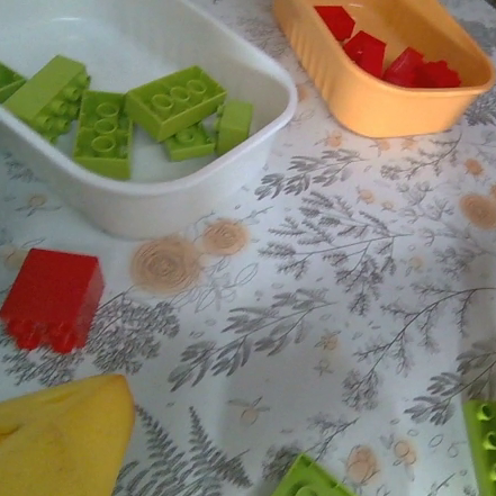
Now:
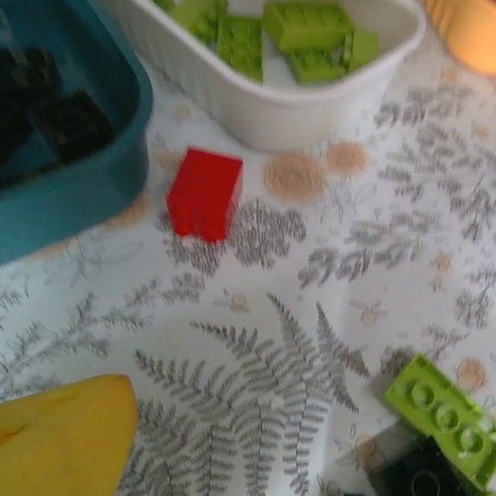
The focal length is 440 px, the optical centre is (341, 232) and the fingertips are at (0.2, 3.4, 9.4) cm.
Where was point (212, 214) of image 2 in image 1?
[60, 323]
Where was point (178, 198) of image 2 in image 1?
[15, 311]
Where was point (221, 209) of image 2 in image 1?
[70, 316]
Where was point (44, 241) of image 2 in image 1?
out of view
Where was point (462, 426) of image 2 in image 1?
out of view
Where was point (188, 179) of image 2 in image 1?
[27, 288]
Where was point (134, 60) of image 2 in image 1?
out of view
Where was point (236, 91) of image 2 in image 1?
[87, 188]
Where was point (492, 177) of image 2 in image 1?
[378, 243]
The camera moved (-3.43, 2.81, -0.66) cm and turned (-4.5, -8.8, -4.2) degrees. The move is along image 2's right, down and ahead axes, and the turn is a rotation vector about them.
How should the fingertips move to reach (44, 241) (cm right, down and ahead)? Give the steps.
In image 1: out of view, so can't triangulate
Depth ~ 21.7 cm
Right of the camera ~ -14.8 cm
Down from the camera ~ 0.4 cm
From the fingertips = (right, down, depth) - fingertips = (-14.8, 0.4, 21.7) - (0.2, 3.4, 9.4) = (-15.0, -3.0, 12.3) cm
Between the fingers? no
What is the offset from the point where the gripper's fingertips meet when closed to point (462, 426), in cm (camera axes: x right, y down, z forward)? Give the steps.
In image 1: out of view, so can't triangulate
Depth ~ 22.4 cm
Right of the camera ~ 6.3 cm
Down from the camera ~ 10.0 cm
From the fingertips = (right, down, depth) - fingertips = (6.3, 10.0, 22.4) - (0.2, 3.4, 9.4) = (6.1, 6.6, 13.0) cm
Between the fingers? no
